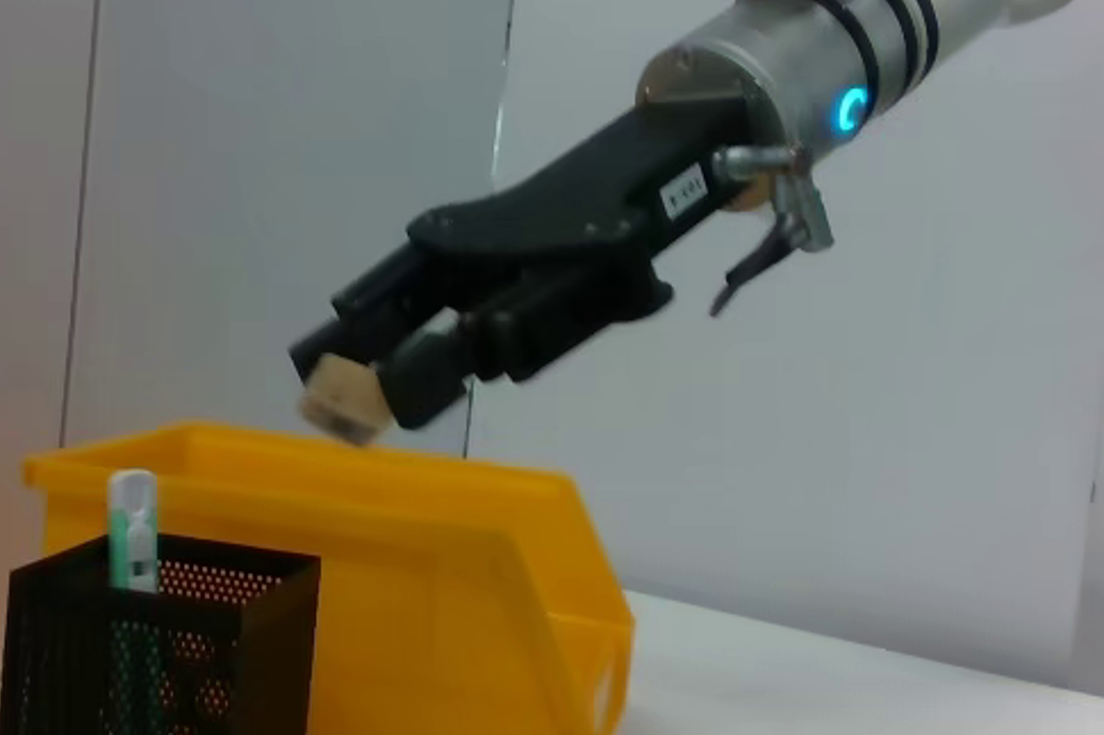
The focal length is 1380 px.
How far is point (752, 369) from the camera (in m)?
0.910
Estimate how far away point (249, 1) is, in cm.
72.7
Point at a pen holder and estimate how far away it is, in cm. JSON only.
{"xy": [153, 708], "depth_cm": 39.1}
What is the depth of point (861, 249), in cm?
87.9
